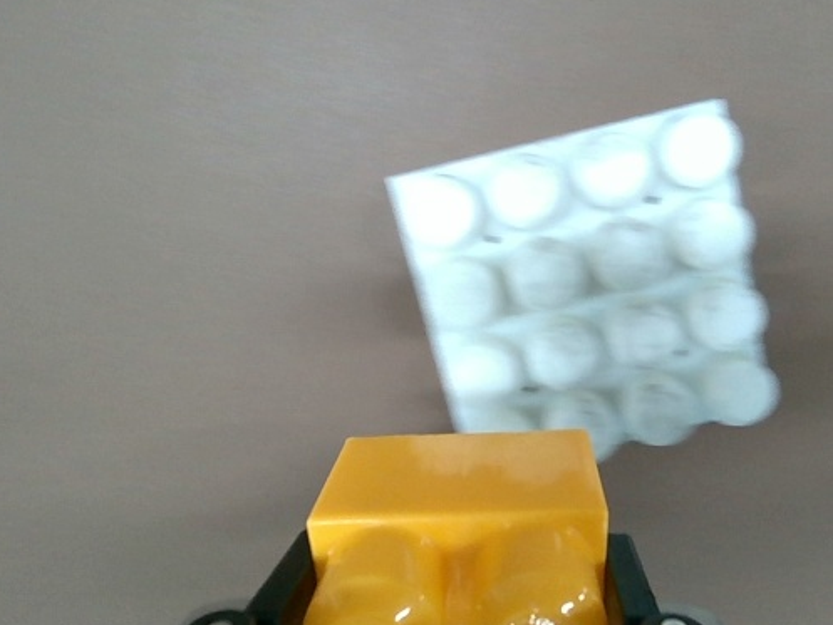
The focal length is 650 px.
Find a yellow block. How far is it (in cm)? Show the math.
Position in the image: (461, 535)
Opposite edges: (315, 566), (603, 557)
Span in the image = √((603 − 315)² + (566 − 557)²) = 288 px
Real span ≈ 6.1 cm
Depth = focal length × real span / span in the image = 650 × 6.1 / 288 = 13.8 cm
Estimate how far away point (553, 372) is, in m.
0.253
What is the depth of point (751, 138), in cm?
25.3
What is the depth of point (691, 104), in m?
0.249
